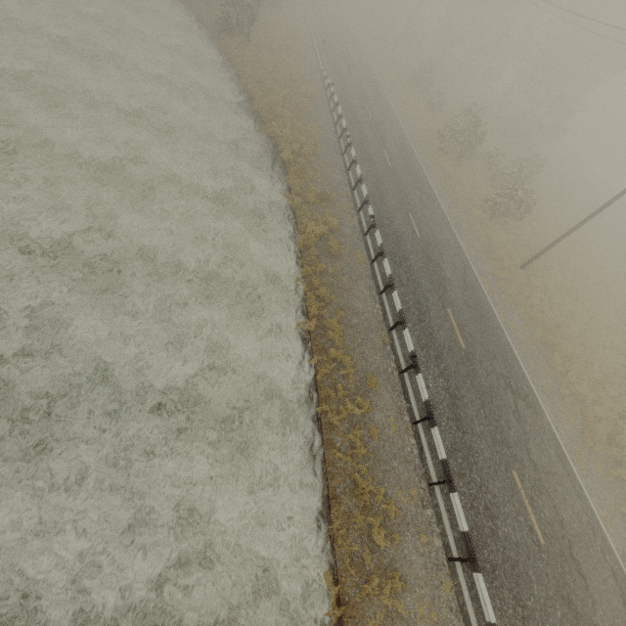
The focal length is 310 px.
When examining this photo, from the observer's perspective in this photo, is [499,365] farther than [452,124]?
No

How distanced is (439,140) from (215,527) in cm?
3324

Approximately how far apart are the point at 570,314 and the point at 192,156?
24933 mm

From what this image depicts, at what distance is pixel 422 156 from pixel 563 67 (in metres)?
25.6

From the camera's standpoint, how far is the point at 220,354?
11164 millimetres

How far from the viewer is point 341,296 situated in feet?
46.2

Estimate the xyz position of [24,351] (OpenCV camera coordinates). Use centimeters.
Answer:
(-843, 113, 916)

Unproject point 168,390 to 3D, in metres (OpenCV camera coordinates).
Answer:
(-4.57, 2.46, 9.91)

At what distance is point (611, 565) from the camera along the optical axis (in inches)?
438

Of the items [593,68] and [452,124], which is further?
[593,68]

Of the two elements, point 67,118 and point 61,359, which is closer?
point 61,359

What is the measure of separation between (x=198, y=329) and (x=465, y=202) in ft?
72.4

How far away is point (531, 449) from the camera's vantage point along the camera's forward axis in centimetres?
1269

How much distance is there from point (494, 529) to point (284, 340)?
374 inches

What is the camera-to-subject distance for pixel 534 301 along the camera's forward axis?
19.2 metres

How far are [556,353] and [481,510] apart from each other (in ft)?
34.1

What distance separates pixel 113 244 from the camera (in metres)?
12.2

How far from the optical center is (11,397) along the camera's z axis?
8.45 m

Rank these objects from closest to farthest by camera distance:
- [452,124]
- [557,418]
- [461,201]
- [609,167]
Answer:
1. [557,418]
2. [461,201]
3. [452,124]
4. [609,167]

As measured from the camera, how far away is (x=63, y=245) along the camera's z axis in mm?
11414

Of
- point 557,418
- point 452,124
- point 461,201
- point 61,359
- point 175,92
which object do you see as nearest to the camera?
point 61,359
